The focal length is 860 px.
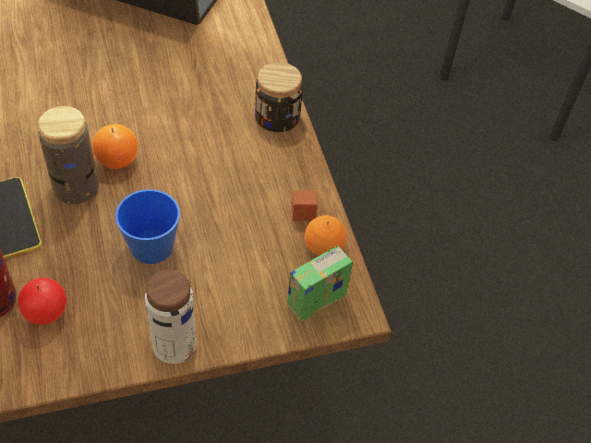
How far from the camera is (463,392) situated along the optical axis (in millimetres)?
2013

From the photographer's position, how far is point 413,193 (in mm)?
2371

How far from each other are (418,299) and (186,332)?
1.15m

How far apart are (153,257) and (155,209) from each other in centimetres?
7.5

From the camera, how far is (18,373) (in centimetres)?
114.1

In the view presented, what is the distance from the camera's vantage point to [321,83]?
2.61 metres

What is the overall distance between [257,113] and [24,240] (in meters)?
0.43

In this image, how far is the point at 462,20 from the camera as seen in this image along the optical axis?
2.46 meters

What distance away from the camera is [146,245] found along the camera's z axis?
3.955ft

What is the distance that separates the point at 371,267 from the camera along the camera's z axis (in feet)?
7.26

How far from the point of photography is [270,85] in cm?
136.6

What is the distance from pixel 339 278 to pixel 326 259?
0.03 meters

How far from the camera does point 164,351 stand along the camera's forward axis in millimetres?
1131

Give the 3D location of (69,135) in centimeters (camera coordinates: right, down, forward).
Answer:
(-31.9, -12.2, 120.2)

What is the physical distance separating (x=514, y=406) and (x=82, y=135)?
1253 millimetres

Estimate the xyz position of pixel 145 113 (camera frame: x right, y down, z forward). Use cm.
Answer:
(-25.4, -18.2, 144.3)

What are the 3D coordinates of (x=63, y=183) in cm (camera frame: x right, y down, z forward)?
(-34.8, -5.7, 127.2)

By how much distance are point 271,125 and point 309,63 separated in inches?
51.03
